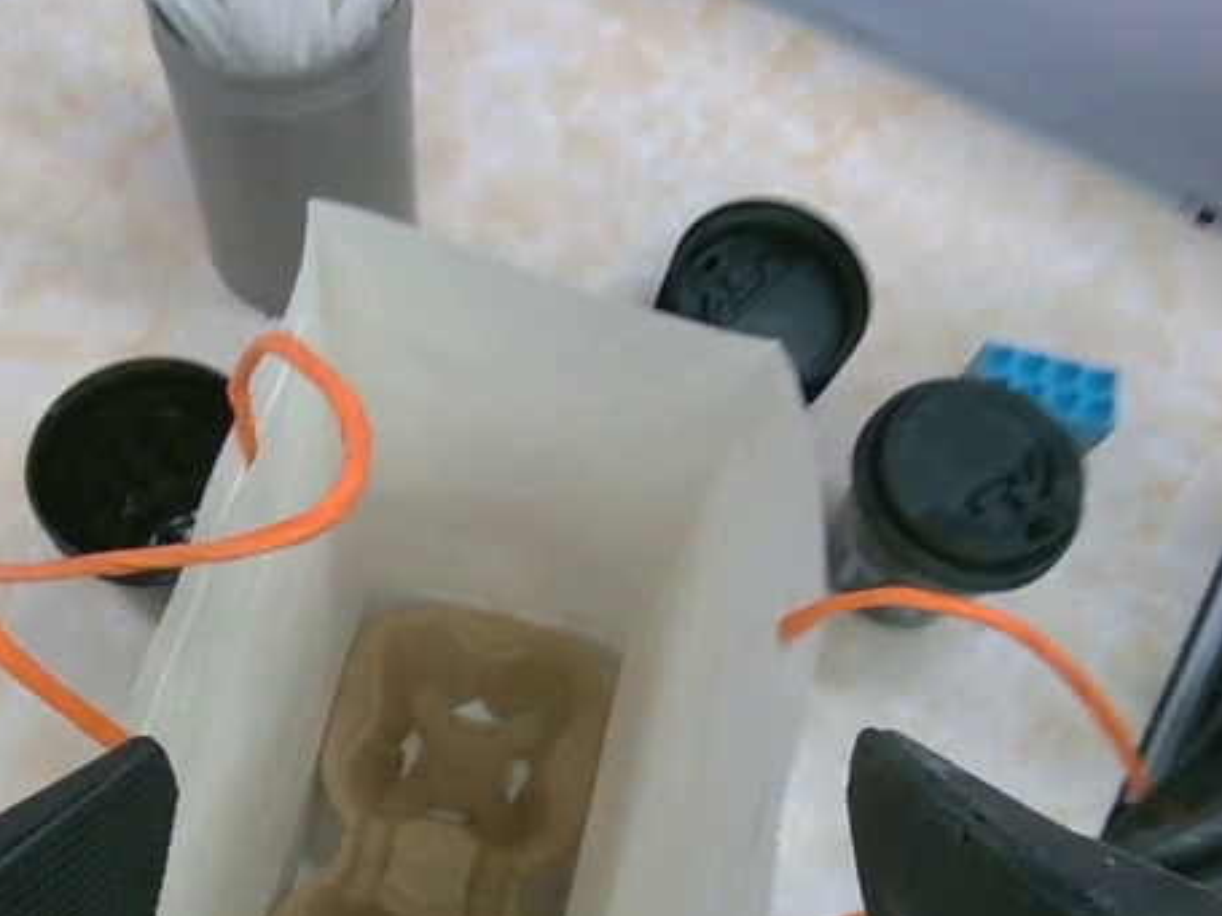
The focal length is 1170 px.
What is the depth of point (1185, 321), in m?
0.60
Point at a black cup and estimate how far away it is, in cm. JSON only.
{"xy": [962, 509], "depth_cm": 43.9}
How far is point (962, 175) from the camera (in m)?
0.63
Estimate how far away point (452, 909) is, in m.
0.43
